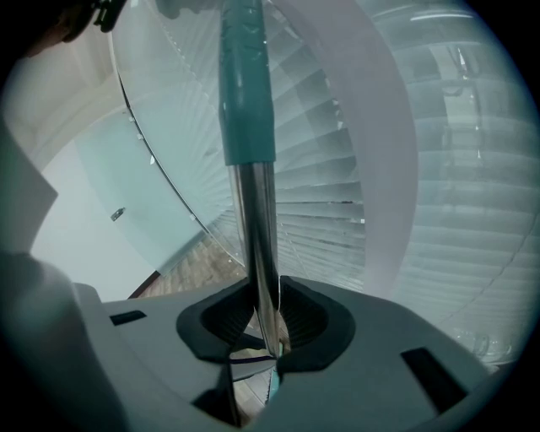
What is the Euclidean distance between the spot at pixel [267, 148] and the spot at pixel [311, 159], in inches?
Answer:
Roughly 2.3 in in a straight line.
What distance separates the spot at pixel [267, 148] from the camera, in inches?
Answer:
Depth: 2.9 in.
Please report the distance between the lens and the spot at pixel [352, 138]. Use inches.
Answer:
Roughly 3.1 in.
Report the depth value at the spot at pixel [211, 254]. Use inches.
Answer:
That's 50.2 in.
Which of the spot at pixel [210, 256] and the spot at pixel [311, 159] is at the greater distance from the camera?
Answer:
The spot at pixel [210, 256] lies farther out.
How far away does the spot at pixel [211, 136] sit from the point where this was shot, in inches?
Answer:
I'd estimate 7.4 in.
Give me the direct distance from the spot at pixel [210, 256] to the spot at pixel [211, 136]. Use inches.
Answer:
51.9 in
